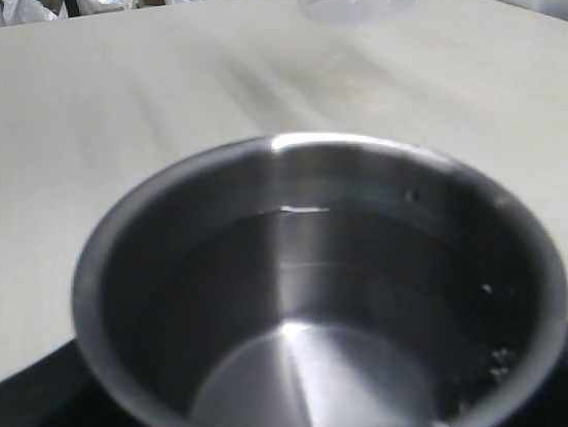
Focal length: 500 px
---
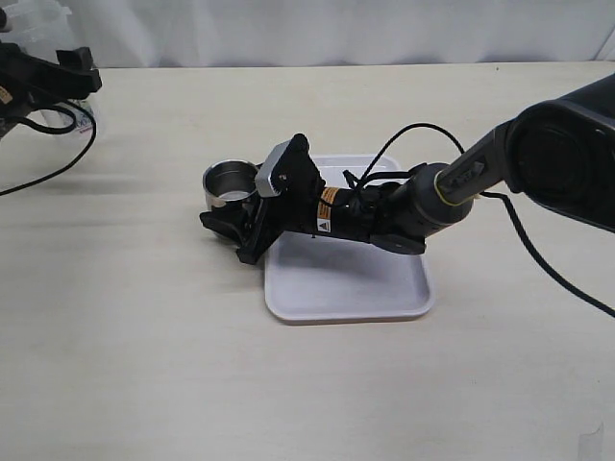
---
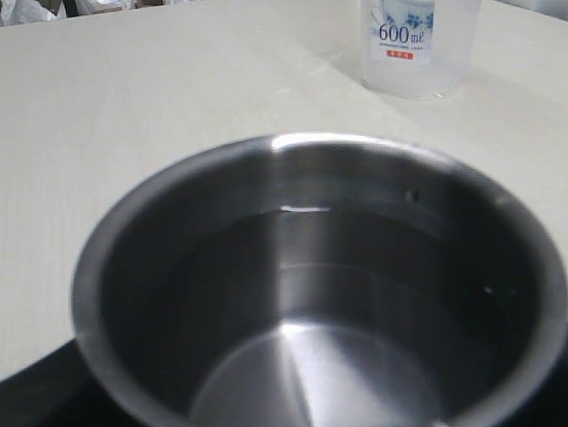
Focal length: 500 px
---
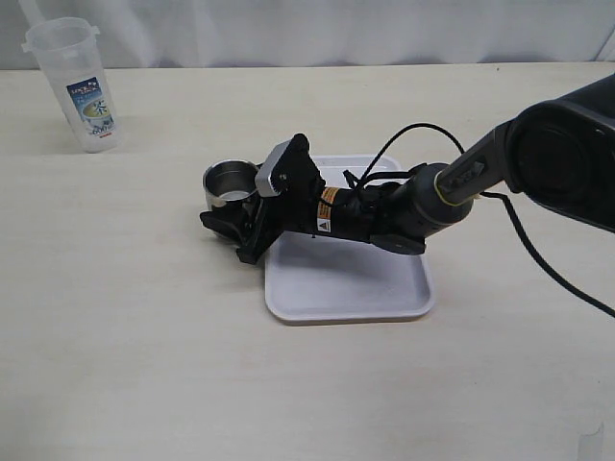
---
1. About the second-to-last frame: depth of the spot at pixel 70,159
The spot at pixel 70,159 appears at a camera distance of 0.282 m.
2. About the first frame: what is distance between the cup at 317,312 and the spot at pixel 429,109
Going straight from the cup at 317,312 to the spot at pixel 429,109 covers 0.238 m.
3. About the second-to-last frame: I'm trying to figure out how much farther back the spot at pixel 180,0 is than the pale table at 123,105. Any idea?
With the pale table at 123,105 set to zero depth, the spot at pixel 180,0 sits at 2.389 m.
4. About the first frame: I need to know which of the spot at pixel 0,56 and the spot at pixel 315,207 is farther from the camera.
Comparing the spot at pixel 315,207 and the spot at pixel 0,56, the more distant object is the spot at pixel 0,56.
